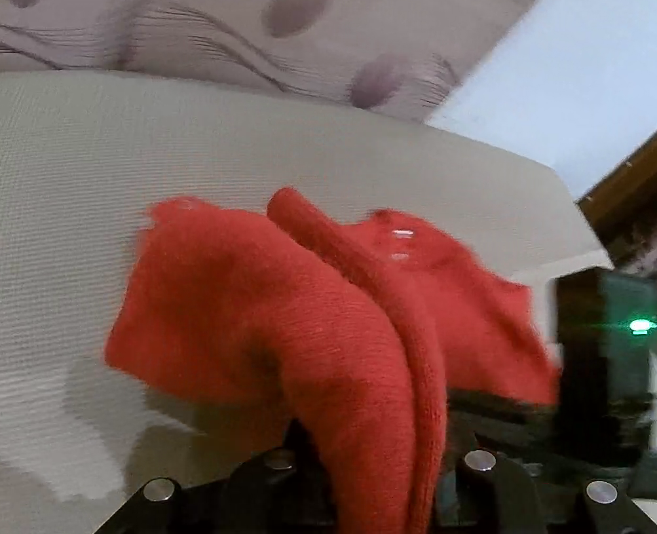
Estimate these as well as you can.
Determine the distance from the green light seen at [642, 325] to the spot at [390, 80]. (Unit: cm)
Around 36.7 centimetres.
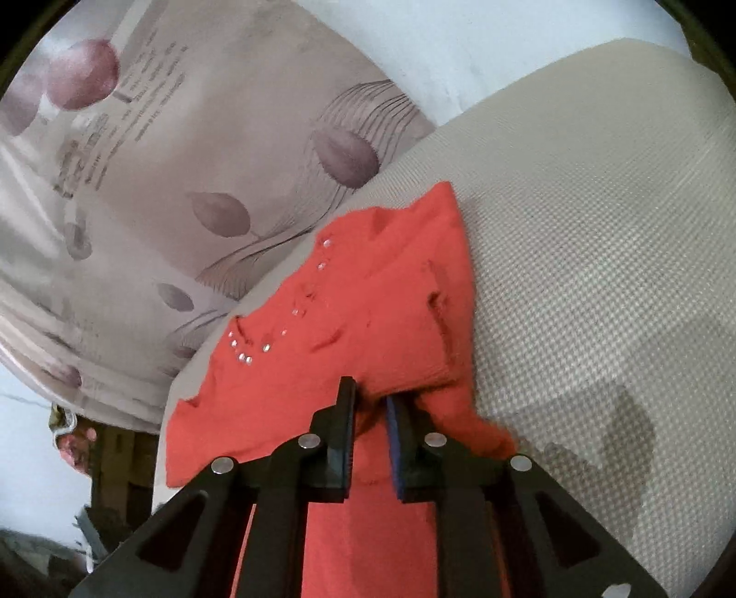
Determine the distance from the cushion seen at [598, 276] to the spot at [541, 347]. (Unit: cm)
Around 4.6 centimetres.
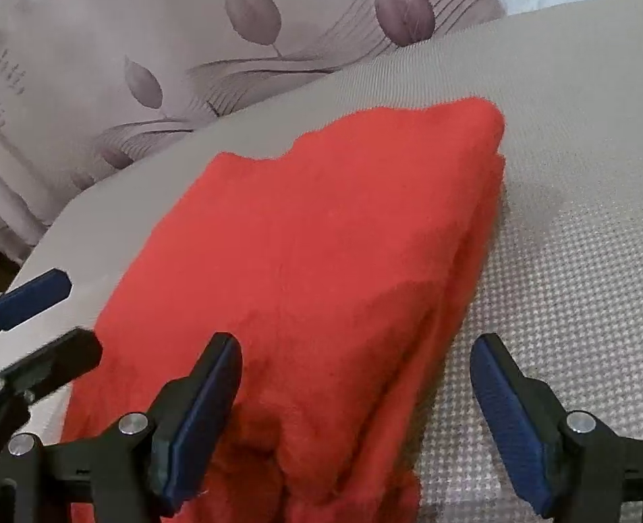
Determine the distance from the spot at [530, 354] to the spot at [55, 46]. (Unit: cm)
Around 66.8 centimetres.
